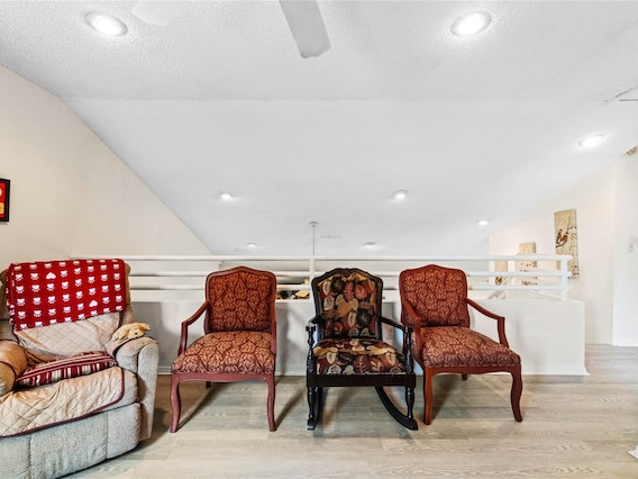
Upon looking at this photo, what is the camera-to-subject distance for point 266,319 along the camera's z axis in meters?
2.53

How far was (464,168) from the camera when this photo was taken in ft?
11.4

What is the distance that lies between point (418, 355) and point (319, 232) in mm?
3183

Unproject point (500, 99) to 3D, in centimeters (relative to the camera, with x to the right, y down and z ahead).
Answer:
(144, -111, 259)

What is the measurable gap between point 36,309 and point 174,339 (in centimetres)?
108

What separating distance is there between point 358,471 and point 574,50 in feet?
8.98

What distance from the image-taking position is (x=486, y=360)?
2.07 metres

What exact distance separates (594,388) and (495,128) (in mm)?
2284

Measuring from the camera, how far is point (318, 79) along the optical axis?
2301mm

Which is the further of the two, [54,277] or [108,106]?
[108,106]

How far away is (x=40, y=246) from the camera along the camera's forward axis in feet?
8.15

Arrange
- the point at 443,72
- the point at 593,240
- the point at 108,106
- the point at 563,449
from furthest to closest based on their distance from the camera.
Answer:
the point at 593,240 > the point at 108,106 > the point at 443,72 > the point at 563,449

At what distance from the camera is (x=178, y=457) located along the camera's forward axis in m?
1.75

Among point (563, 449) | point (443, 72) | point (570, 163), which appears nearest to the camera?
point (563, 449)

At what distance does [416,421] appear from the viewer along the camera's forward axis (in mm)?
2082

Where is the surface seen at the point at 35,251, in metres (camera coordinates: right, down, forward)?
(-2.21, 0.09, 2.44)

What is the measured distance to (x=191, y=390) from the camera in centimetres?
251

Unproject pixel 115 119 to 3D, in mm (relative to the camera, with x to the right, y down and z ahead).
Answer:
(-1801, -1055, 2782)

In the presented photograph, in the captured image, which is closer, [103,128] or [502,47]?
[502,47]

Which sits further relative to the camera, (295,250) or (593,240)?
(295,250)

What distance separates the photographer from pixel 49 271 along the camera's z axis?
6.79 feet

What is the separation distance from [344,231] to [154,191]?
276 cm

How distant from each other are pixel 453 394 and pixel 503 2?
2.51m
